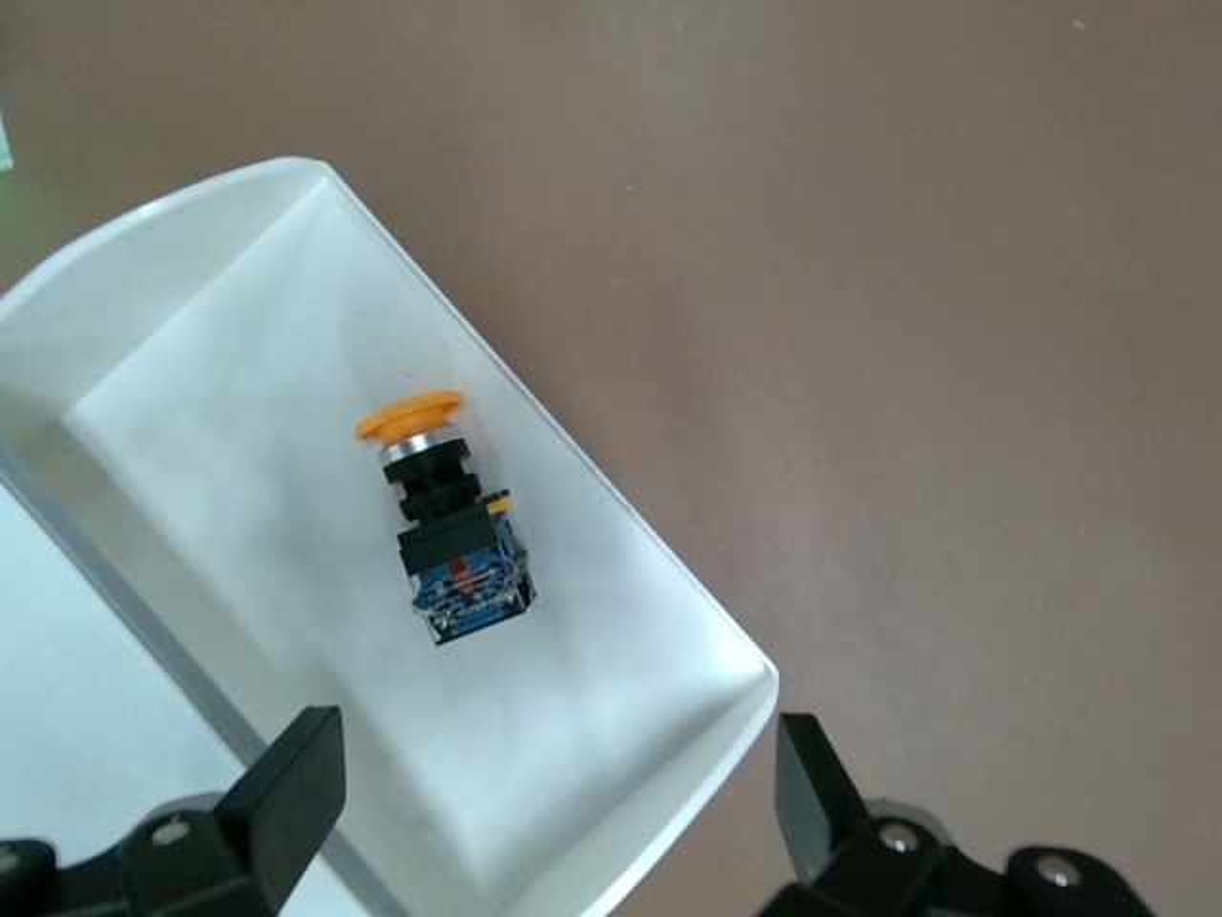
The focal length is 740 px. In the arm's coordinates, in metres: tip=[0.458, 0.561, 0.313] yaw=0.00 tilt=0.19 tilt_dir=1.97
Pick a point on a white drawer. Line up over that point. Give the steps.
White drawer: pixel (631, 574)
Spot straight below the gripper: (604, 643)
Error right in the image ≈ 0.010 m
Error up in the image ≈ 0.025 m
Image right, in the arm's axes = (cos(yaw), sin(yaw)) = (cos(0.00), sin(0.00)) = (1.000, 0.000)
Image up, in the arm's axes = (-sin(yaw), cos(yaw)) = (0.000, 1.000)
Move = error right × image right + error up × image up = 0.010 × (1.000, 0.000) + 0.025 × (0.000, 1.000) = (0.010, 0.025) m
Target = tip + move = (0.458, 0.561) + (0.010, 0.025) = (0.468, 0.586) m
Length of the move = √(0.010² + 0.025²) = 0.027 m
Lined up to begin with (within 0.02 m)? 0.027 ≥ 0.02, so no
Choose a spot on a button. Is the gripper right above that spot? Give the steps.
Button: pixel (445, 526)
Spot straight below the gripper: (604, 643)
Error right in the image ≈ -0.050 m
Error up in the image ≈ 0.044 m
Image right, in the arm's axes = (cos(yaw), sin(yaw)) = (cos(0.00), sin(0.00)) = (1.000, 0.000)
Image up, in the arm's axes = (-sin(yaw), cos(yaw)) = (0.000, 1.000)
Move = error right × image right + error up × image up = -0.050 × (1.000, 0.000) + 0.044 × (0.000, 1.000) = (-0.050, 0.044) m
Target = tip + move = (0.458, 0.561) + (-0.050, 0.044) = (0.408, 0.605) m
Length of the move = √((-0.050)² + 0.044²) = 0.067 m
Lined up (within 0.02 m)? 0.067 ≥ 0.02, so no
